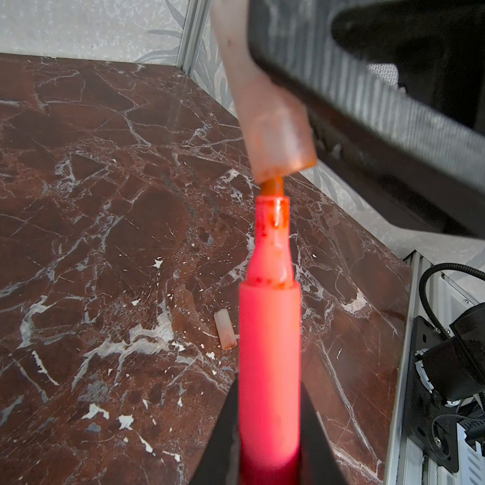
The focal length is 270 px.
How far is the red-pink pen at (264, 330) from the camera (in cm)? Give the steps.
Physical span ≈ 1.4 cm
Edge pixels: (239, 330), (300, 330)
Apparent span = 300 - 239 = 61 px
Distance from the camera = focal length · physical span / apparent span = 270 · 1.4 / 61 = 6.2 cm
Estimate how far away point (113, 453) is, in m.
0.083
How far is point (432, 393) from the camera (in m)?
0.351
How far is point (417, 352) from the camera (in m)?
0.390
